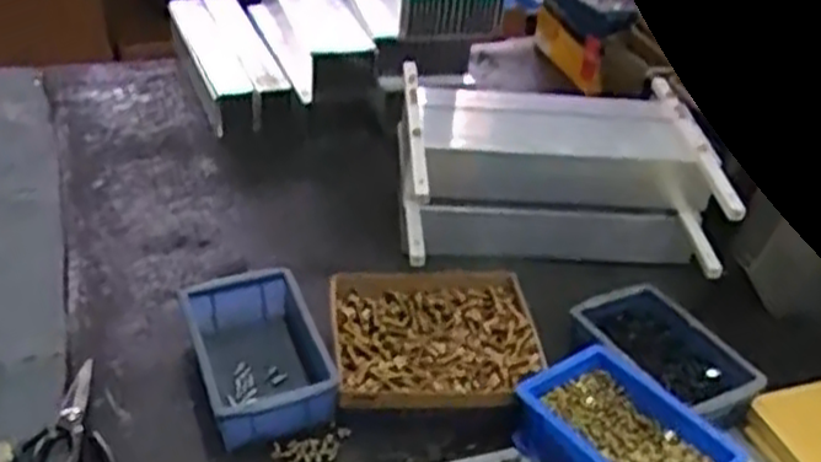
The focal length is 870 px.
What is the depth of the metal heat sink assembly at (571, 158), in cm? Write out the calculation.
Edges: (399, 194), (744, 207)
Physical size ≈ 34.1 cm
Size in the image = √((744 - 399)² + (207 - 194)²) = 345 px
Depth = focal length · physical size / size in the image = 870 · 34.1 / 345 = 86.0 cm
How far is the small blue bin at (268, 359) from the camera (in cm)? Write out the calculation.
Edges: (239, 273), (286, 435)
Physical size ≈ 13.4 cm
Size in the image = √((286 - 239)² + (435 - 273)²) = 169 px
Depth = focal length · physical size / size in the image = 870 · 13.4 / 169 = 69.0 cm
